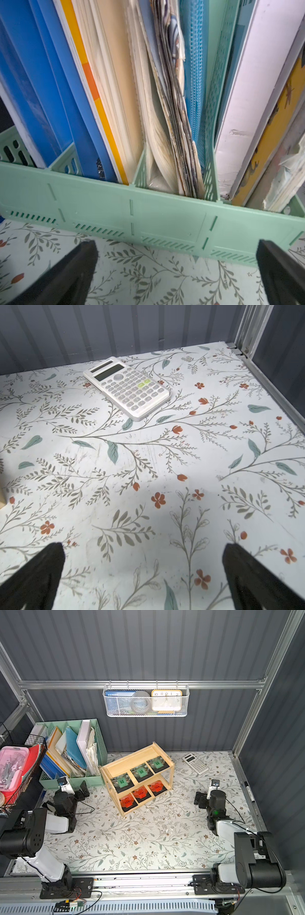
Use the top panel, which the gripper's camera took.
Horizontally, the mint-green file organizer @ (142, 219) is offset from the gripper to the left.
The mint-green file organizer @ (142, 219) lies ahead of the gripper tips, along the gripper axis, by 6 cm.
